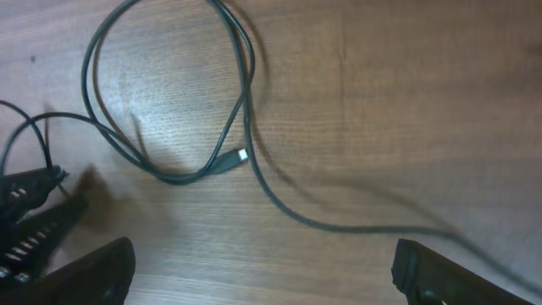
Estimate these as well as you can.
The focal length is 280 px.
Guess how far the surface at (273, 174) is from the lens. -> Somewhere near 20.0 cm.
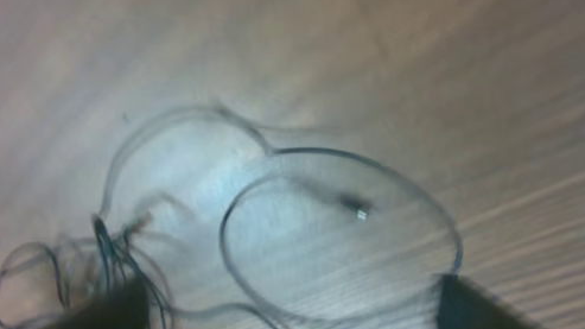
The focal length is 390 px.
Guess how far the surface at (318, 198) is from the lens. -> Somewhere near 32.1 cm.
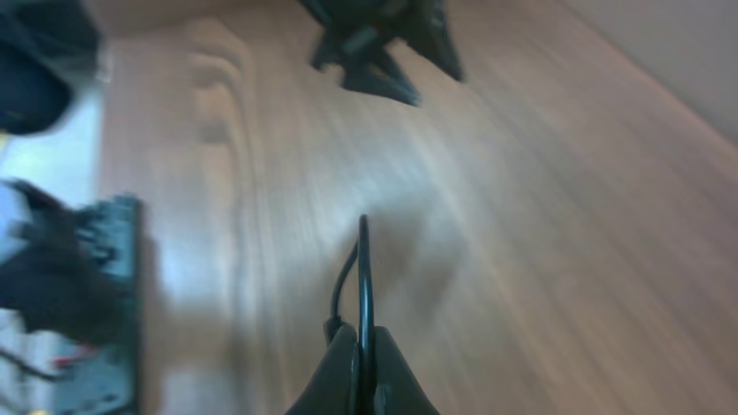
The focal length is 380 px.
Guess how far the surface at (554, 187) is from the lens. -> Somewhere near 45.0 cm.
